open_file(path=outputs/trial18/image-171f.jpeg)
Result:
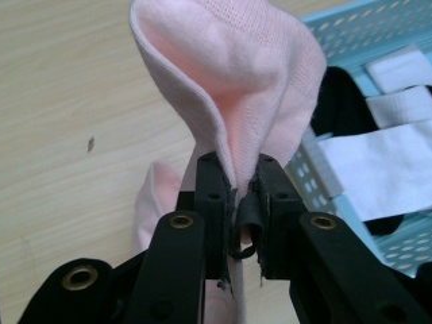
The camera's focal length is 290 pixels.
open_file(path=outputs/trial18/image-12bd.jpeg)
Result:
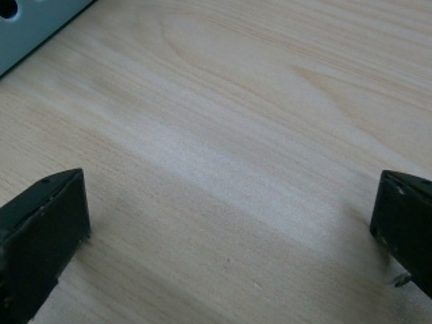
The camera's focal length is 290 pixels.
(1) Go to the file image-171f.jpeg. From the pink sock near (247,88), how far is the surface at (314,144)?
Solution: 5.1 inches
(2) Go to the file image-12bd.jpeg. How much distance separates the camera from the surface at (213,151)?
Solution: 5.4 inches
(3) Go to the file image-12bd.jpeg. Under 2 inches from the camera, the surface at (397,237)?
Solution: no
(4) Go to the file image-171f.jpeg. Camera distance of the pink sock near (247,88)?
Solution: 3.8 inches
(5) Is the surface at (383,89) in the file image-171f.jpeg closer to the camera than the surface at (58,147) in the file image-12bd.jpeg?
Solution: no
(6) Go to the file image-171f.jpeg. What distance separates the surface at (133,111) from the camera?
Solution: 11.9 inches
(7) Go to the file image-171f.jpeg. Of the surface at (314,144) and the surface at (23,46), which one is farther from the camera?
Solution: the surface at (23,46)
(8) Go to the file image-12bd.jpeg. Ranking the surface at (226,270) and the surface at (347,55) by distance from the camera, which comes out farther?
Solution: the surface at (347,55)
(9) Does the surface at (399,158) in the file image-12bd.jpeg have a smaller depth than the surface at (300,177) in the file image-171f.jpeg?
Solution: yes
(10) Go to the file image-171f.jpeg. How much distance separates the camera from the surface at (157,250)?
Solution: 2.5 inches
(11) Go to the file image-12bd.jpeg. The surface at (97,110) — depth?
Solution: 5.8 inches
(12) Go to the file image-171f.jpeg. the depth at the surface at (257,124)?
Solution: 3.8 inches
